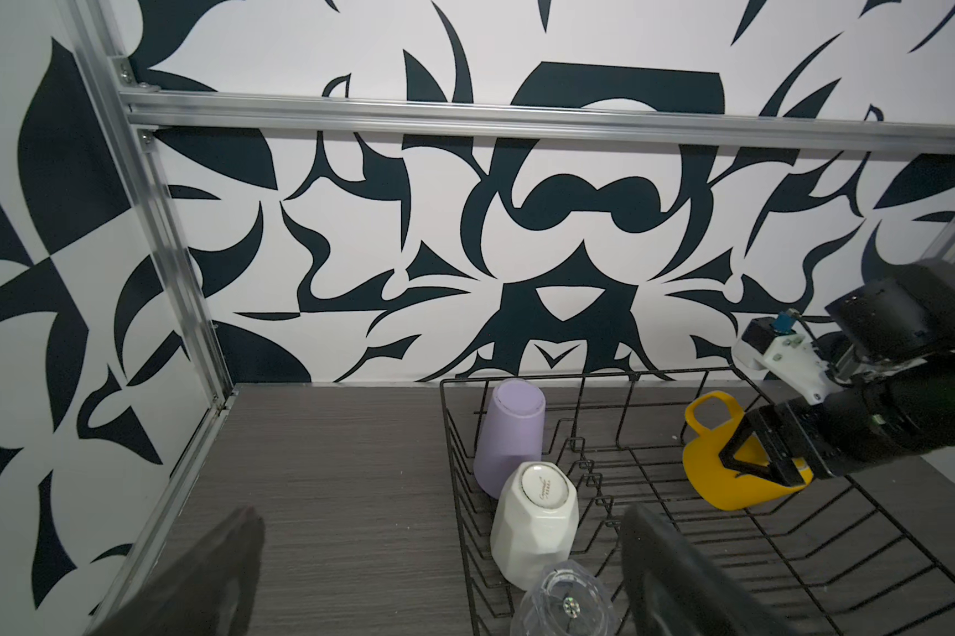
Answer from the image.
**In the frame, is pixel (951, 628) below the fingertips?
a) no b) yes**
b

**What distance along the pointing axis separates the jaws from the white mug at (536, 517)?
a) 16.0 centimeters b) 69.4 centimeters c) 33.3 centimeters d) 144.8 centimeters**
a

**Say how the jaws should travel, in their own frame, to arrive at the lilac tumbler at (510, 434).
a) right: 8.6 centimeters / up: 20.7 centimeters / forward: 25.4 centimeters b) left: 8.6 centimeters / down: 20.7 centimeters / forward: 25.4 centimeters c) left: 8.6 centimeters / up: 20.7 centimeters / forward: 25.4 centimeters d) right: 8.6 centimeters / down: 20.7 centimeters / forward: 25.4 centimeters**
d

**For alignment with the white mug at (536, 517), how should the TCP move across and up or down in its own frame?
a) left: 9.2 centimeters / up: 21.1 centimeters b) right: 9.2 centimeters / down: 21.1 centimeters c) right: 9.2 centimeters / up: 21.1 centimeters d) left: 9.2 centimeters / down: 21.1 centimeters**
b

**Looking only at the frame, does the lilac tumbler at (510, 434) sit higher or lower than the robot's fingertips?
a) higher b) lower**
a

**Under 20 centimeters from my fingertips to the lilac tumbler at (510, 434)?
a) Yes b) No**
b

